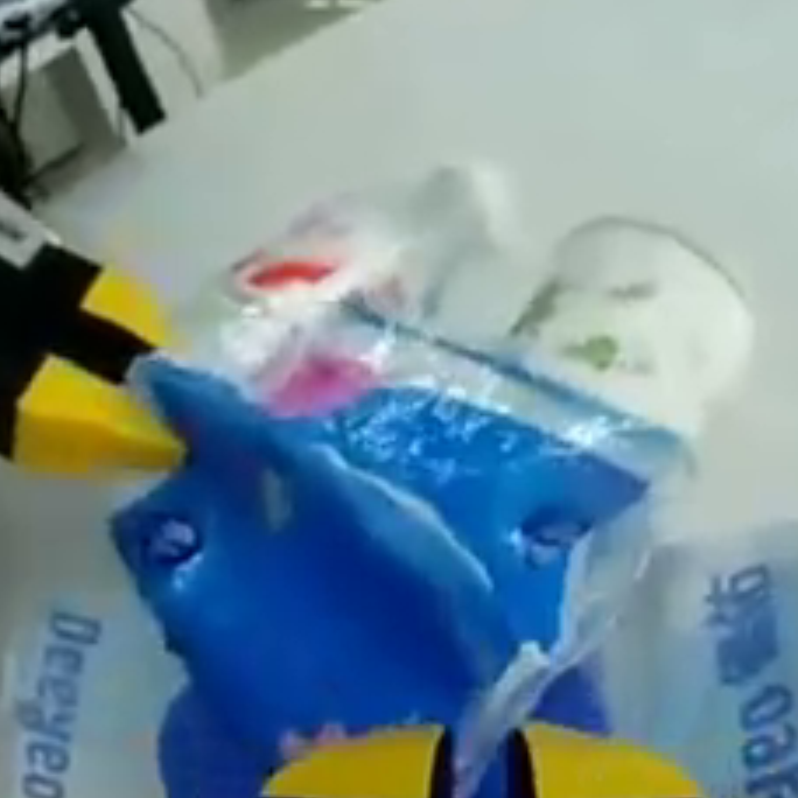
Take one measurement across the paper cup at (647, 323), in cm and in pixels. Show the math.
Actual span ≈ 5.9 cm
Edge pixels: (551, 275), (742, 371)
Apparent span = √((742 - 551)² + (371 - 275)²) = 214 px
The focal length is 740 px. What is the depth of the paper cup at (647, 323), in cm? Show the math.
Distance from the camera = focal length · actual span / apparent span = 740 · 5.9 / 214 = 20.4 cm
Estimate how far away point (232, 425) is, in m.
0.18
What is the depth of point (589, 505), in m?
0.15
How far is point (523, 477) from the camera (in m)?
0.15
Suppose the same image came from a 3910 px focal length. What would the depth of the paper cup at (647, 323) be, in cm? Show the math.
Distance from the camera = focal length · actual span / apparent span = 3910 · 5.9 / 214 = 107.8 cm
